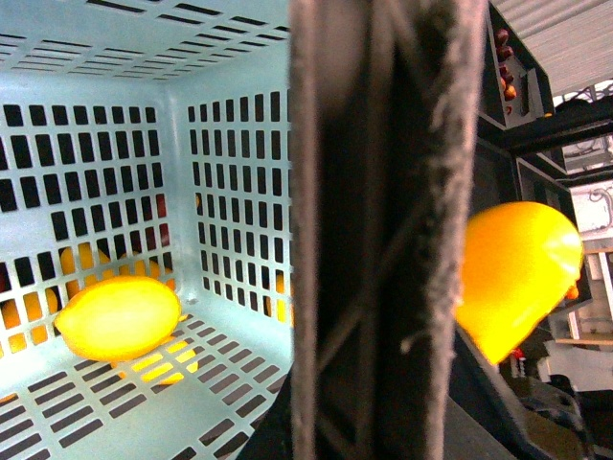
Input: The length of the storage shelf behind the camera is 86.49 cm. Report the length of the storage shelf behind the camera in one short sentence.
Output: The storage shelf behind the camera is 86.49 cm long.
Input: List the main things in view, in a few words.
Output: Slotted pale crate, yellow fruit, dark gripper part
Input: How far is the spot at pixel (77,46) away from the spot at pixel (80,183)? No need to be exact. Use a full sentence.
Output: The distance from the spot at pixel (77,46) to the spot at pixel (80,183) is 12 cm.
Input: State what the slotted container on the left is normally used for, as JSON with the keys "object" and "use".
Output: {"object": "slotted plastic crate", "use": "holding and carrying items such as fruit"}
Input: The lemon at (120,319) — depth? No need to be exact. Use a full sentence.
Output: The distance from the camera to the lemon at (120,319) is 27 cm.
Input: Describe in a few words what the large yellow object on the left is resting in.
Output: A pale plastic crate with slots
